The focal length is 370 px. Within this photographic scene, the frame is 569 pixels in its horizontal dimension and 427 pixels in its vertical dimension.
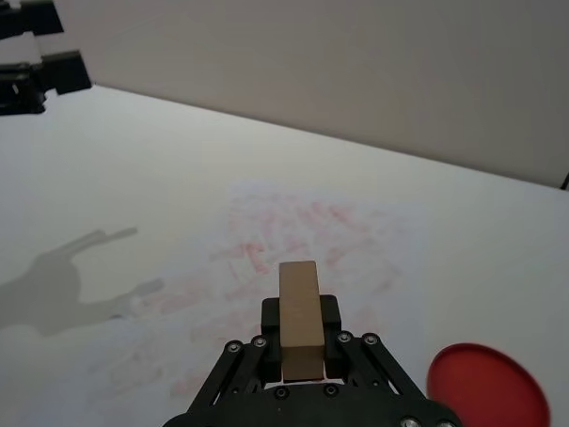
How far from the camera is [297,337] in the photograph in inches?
5.69

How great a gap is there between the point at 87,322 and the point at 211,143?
28.9 centimetres

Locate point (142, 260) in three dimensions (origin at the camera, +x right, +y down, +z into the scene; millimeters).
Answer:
(-116, 39, 304)

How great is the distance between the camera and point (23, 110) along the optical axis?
0.650ft

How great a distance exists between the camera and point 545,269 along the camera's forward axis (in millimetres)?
301

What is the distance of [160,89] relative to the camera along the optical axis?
0.644 m

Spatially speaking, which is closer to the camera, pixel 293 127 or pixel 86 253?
pixel 86 253

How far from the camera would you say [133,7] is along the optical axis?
59.0cm

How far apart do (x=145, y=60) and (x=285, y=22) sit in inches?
10.87

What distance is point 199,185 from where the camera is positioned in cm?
39.9

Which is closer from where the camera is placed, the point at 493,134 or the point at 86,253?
the point at 86,253

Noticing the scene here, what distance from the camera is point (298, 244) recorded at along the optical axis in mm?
322

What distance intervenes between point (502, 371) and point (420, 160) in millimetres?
291

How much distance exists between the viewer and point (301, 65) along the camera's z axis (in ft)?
1.664

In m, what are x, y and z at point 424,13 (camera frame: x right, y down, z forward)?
(0.159, -0.227, 0.412)

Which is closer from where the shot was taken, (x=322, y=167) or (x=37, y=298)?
(x=37, y=298)

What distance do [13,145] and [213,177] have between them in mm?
280

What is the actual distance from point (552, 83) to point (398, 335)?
341mm

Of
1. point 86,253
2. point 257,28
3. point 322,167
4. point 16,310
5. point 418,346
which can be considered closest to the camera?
point 418,346

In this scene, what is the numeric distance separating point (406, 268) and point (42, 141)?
0.476 m

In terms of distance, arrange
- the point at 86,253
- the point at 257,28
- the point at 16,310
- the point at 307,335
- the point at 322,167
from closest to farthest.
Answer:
the point at 307,335
the point at 16,310
the point at 86,253
the point at 322,167
the point at 257,28

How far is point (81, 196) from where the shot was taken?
0.384m

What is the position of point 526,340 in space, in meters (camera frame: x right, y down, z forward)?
(0.164, 0.086, 0.245)
